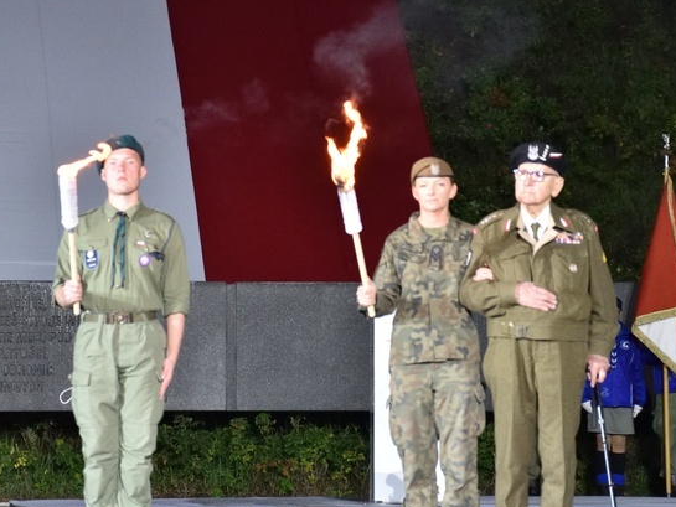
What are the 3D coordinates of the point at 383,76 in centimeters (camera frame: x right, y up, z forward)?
(36, 138, 2074)

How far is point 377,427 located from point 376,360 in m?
0.32

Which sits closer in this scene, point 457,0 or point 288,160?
point 288,160

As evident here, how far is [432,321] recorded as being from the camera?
32.3ft

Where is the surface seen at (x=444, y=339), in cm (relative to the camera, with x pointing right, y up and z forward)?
(39, -31, 978)

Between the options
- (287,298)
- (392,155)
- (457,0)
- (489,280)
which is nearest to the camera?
(489,280)

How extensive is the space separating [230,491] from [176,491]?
34 centimetres

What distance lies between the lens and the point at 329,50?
20.2m

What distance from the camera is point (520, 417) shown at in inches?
371

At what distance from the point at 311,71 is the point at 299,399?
14.8ft

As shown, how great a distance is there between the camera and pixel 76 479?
16384 mm

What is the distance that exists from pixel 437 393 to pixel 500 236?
647mm

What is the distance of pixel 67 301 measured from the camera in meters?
9.24

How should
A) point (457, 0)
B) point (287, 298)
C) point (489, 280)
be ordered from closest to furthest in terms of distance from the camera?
point (489, 280) → point (287, 298) → point (457, 0)

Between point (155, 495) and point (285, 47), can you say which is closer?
point (155, 495)

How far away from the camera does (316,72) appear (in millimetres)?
19986

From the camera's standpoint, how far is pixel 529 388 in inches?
372

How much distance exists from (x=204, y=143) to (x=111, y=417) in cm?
972

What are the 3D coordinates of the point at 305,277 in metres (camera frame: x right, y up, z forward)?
(-0.22, -0.16, 17.81)

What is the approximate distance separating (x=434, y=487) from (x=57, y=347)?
20.8 feet

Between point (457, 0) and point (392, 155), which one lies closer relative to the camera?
point (392, 155)

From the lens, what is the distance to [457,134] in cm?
2187

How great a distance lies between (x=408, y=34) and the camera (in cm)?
2302
